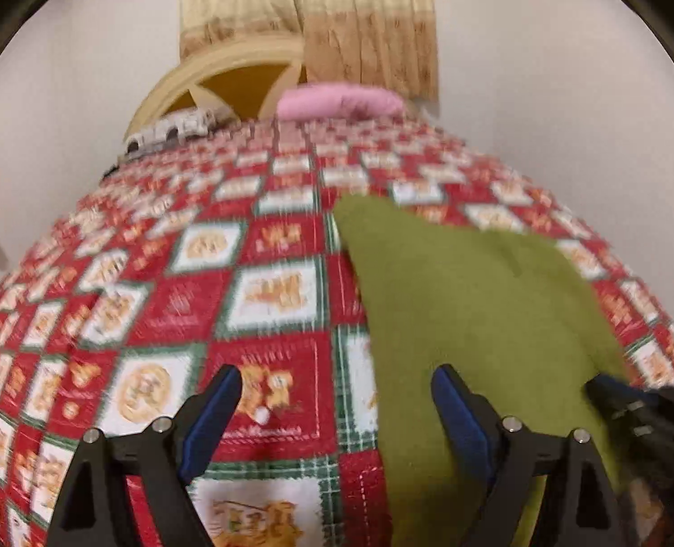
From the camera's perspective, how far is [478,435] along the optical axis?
6.5 centimetres

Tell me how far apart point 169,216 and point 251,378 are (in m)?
0.358

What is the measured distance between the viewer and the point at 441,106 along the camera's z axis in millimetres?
1505

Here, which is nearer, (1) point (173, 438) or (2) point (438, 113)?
(1) point (173, 438)

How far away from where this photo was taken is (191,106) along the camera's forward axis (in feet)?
4.170

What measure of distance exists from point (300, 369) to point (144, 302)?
181mm

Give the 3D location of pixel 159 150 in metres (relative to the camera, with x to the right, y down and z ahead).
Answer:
(-0.865, -0.632, 1.066)

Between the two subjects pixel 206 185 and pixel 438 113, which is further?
pixel 438 113

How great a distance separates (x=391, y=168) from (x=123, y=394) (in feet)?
1.748

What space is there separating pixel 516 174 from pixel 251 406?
2.389ft

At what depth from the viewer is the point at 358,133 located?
0.804 metres

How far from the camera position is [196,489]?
0.103 metres

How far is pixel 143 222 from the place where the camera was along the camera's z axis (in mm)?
389

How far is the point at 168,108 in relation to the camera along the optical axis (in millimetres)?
1238

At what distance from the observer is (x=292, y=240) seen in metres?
0.298

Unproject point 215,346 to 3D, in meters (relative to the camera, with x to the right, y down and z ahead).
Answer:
(-0.091, 0.053, 0.187)

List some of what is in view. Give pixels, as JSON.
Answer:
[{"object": "garment", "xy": [468, 302]}]

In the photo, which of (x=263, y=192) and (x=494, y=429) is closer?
(x=494, y=429)
